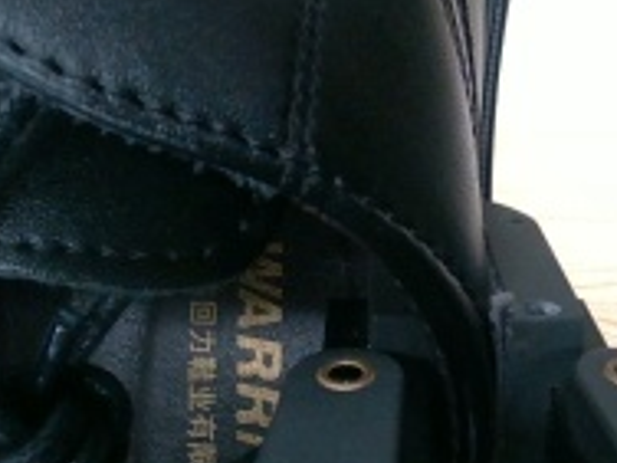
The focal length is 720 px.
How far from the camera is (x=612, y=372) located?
7.2 cm

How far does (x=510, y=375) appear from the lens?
0.080 metres

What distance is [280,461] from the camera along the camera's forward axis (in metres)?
0.063

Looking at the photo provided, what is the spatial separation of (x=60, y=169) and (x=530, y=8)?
0.279 metres

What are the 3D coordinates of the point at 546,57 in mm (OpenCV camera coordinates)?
(106, -77, 306)

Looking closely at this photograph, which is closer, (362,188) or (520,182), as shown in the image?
(362,188)

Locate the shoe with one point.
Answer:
(103,126)

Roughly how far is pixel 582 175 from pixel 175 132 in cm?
27.8

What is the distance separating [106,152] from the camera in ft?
0.245

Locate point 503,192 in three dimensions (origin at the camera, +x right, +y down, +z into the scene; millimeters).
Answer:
(90, -18, 318)

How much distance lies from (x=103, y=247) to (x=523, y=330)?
0.151 feet

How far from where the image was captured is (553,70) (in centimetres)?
30.6

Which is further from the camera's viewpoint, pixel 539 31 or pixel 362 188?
pixel 539 31

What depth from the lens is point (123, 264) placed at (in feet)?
0.238

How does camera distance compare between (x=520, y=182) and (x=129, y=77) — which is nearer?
(x=129, y=77)

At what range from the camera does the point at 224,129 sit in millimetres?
65

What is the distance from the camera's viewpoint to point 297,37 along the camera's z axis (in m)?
0.069
